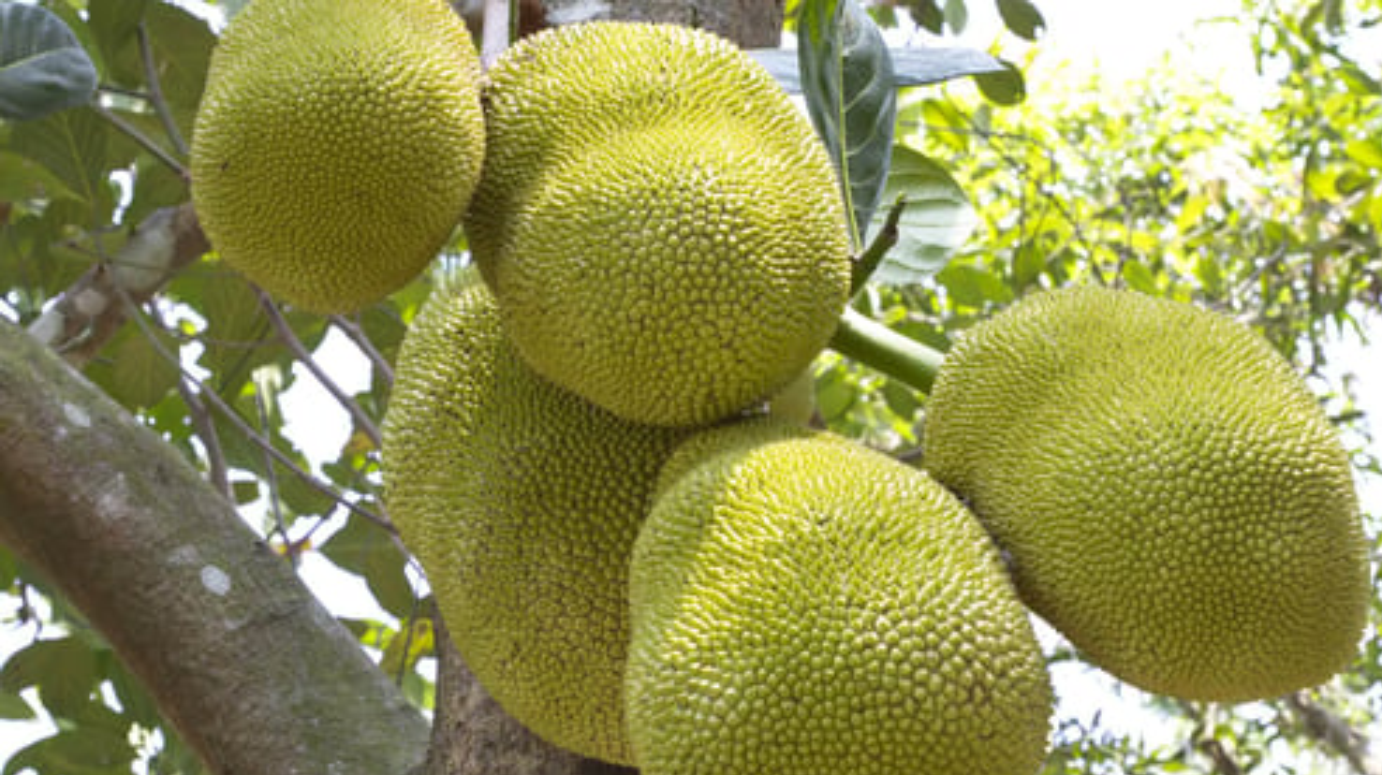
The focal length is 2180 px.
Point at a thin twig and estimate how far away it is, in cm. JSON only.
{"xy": [245, 425], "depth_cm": 175.5}
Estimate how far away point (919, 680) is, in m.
1.107
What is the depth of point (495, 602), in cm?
126.9
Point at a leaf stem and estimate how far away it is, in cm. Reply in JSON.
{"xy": [155, 91], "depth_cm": 180.8}
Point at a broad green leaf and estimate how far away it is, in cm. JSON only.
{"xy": [922, 217], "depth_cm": 155.0}
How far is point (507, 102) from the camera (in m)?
1.296
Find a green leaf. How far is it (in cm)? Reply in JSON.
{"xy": [900, 60], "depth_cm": 143.7}
